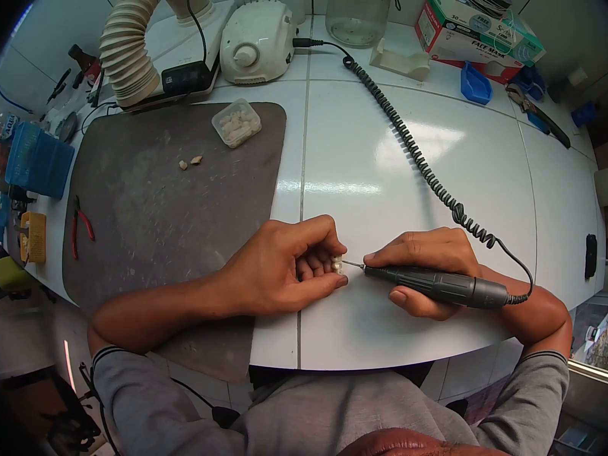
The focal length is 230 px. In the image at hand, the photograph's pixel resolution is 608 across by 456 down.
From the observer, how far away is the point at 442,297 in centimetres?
17.4

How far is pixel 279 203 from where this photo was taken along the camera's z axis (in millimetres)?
278

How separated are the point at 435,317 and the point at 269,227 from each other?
17.8 centimetres

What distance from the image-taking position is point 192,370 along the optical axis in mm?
265

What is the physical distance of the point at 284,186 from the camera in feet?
0.918

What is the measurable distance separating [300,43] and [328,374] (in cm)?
56.7

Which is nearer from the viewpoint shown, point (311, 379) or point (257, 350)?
point (257, 350)

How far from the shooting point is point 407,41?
0.292 meters

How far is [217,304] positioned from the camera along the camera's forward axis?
205mm

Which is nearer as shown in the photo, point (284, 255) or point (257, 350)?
point (284, 255)

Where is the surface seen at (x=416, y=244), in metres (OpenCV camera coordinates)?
(0.098, 0.015, 0.187)

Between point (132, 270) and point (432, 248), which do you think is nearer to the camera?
point (432, 248)

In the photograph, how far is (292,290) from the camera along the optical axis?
0.209 m

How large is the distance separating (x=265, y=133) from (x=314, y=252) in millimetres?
163

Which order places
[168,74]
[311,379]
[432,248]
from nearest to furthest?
[432,248], [168,74], [311,379]

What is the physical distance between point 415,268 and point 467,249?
0.052 metres

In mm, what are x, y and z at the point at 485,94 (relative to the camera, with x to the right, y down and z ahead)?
(322, -240, 271)

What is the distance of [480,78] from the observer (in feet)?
0.874

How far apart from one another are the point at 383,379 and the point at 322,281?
9.86 inches

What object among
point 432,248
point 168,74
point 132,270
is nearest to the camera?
point 432,248

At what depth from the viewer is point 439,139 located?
10.79 inches

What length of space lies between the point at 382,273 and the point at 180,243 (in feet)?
0.816

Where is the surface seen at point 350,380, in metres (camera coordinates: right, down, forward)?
(0.075, 0.265, 0.336)
